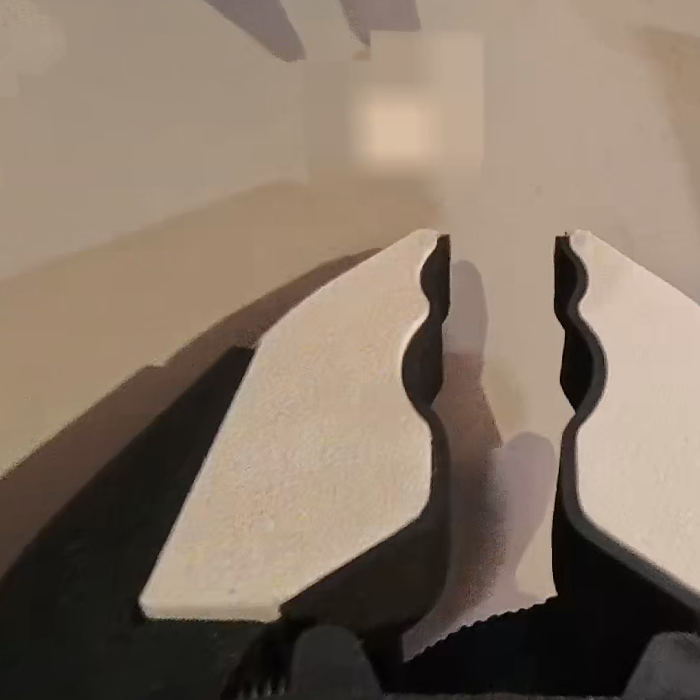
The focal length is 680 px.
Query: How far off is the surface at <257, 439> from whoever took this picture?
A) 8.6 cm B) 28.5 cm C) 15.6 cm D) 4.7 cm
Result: A)
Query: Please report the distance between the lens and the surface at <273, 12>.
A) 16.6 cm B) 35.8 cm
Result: A)
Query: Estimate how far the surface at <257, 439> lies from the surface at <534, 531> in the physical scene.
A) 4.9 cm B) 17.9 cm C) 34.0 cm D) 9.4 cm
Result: D)
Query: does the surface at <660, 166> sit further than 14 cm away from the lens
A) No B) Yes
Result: B)
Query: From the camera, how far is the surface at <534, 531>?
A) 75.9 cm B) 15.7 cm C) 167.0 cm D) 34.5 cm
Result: B)
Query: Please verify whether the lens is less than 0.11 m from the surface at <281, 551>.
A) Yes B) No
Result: A)
